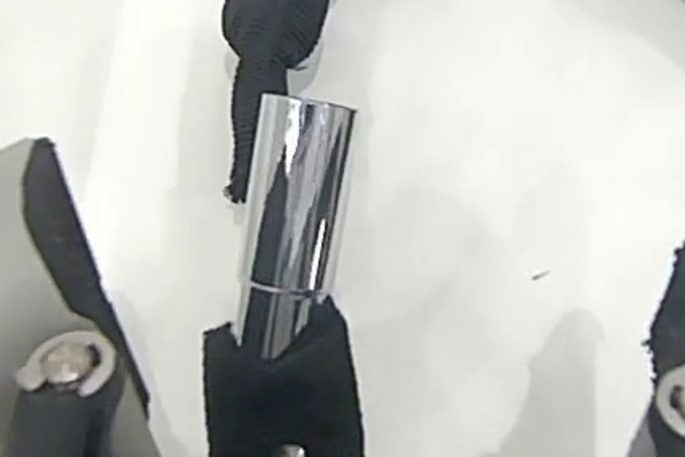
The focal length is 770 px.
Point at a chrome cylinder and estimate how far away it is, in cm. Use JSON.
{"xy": [301, 135], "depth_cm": 13.3}
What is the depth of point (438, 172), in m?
0.18
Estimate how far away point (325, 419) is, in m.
0.14
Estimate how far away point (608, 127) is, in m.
0.19
